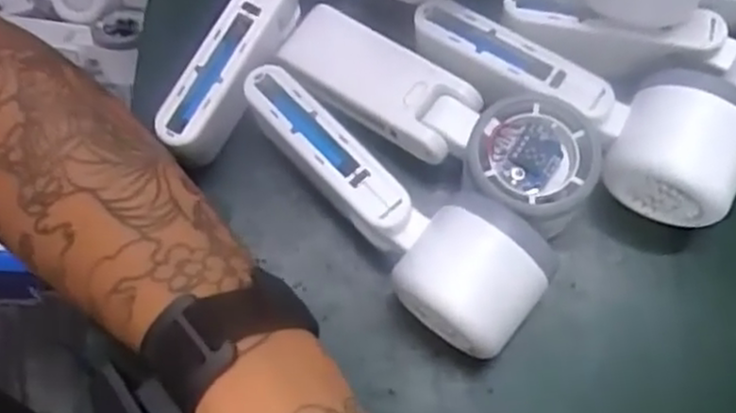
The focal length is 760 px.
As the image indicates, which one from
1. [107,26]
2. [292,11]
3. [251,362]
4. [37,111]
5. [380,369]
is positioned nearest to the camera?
[251,362]

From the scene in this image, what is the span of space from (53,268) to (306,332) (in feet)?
0.372

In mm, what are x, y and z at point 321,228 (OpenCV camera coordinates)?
(-23, 11, 378)

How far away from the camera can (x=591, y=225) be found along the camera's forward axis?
36.7cm

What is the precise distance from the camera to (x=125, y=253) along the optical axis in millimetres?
296

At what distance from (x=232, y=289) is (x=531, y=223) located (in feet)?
0.427

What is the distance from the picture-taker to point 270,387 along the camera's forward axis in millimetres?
271

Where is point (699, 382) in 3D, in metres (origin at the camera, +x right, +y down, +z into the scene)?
(0.156, 0.083, 0.355)

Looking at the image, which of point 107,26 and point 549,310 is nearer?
point 549,310

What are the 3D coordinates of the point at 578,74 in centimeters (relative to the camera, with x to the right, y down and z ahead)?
(9.8, -6.1, 35.0)

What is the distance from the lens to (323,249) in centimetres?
37.5

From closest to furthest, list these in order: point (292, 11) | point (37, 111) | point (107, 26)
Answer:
point (37, 111), point (292, 11), point (107, 26)

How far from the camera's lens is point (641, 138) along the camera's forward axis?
34.1 centimetres

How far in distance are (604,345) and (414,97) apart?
0.489ft

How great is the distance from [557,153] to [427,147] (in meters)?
0.060

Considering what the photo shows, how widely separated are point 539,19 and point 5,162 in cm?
25.3

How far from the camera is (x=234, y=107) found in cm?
37.0

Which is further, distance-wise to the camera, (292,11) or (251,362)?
(292,11)

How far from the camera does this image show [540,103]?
340mm

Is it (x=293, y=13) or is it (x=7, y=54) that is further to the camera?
(x=293, y=13)

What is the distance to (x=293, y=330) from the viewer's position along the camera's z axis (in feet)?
0.965

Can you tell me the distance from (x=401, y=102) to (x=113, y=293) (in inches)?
6.24

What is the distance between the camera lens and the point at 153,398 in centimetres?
29.1
